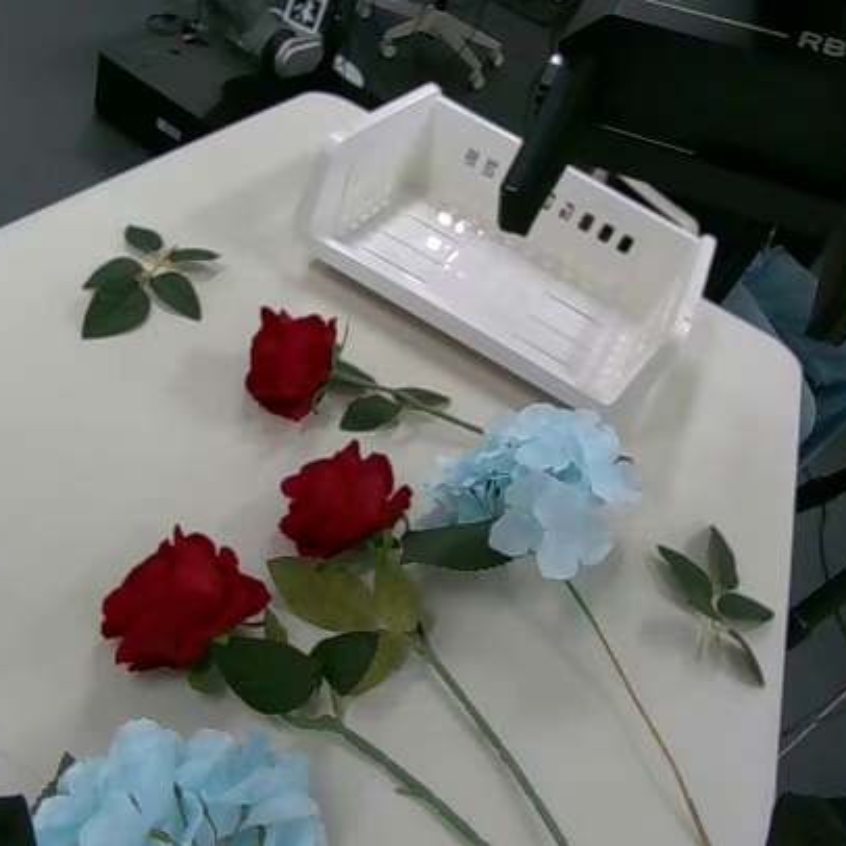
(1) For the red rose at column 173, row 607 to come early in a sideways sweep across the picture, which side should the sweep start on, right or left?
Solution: Left
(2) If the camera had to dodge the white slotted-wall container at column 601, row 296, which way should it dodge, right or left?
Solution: Left
